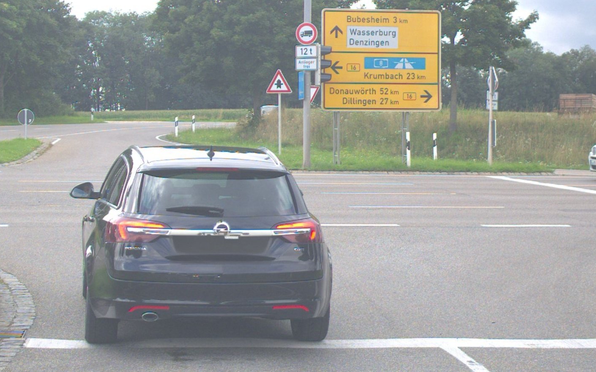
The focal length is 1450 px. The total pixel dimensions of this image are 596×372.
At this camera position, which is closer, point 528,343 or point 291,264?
point 291,264

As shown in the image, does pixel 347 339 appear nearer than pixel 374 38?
Yes

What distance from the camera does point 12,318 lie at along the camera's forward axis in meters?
12.2

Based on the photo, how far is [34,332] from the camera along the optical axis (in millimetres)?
11320

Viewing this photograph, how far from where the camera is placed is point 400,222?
2341 cm

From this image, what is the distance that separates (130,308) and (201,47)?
6001cm

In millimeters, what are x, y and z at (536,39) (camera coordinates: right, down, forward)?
(9666, -5897, 58672)

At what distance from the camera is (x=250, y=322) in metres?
9.81

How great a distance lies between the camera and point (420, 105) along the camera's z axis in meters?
40.6

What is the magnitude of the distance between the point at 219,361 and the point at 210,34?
2324 inches

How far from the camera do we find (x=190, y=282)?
9766 mm

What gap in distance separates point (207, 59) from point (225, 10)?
2475mm

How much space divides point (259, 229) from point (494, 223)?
1419cm

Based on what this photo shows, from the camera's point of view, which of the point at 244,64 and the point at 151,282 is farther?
the point at 244,64

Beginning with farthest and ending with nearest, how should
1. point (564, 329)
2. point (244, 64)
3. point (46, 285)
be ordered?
point (244, 64) > point (46, 285) > point (564, 329)

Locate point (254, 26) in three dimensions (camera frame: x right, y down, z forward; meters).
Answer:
(-2.04, -7.45, 67.80)

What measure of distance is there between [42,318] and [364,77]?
93.6ft

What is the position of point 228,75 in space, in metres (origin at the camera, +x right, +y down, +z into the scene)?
(-3.30, -5.25, 69.17)

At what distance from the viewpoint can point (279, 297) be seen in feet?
32.4

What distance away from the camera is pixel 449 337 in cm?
1155

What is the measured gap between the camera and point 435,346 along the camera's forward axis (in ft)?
36.3

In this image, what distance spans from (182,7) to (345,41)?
32.5 m

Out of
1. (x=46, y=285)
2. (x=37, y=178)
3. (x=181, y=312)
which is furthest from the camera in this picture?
(x=37, y=178)
